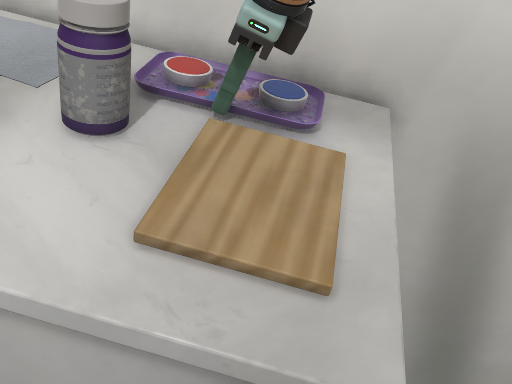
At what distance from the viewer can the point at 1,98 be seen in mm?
495

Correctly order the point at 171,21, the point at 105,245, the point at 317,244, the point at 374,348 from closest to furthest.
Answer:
1. the point at 374,348
2. the point at 105,245
3. the point at 317,244
4. the point at 171,21

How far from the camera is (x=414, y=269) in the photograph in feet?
2.663

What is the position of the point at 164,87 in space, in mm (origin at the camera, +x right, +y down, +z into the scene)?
(-107, -122, 569)

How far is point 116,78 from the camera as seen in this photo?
442mm

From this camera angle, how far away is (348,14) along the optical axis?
614mm

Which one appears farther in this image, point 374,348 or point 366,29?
point 366,29

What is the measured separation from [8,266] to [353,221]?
0.903 ft

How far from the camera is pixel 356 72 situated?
65.2 cm

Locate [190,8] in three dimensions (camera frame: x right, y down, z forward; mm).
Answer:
(-88, -246, 650)

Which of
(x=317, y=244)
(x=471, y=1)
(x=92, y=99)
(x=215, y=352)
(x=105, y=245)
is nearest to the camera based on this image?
(x=215, y=352)

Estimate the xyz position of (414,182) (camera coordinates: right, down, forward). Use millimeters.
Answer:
(236, -14, 724)

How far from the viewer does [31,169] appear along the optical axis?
41.0cm

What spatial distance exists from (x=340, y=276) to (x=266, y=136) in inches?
7.44

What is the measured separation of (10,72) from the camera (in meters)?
0.541

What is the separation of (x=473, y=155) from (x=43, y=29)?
61.8cm

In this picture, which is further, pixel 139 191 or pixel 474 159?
pixel 474 159

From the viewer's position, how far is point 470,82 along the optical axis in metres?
0.629

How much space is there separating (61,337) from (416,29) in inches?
20.74

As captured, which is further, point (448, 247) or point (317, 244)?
point (448, 247)

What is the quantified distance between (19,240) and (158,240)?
97 millimetres

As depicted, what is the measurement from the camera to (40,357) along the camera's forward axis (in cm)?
36.3

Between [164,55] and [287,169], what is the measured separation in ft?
0.910
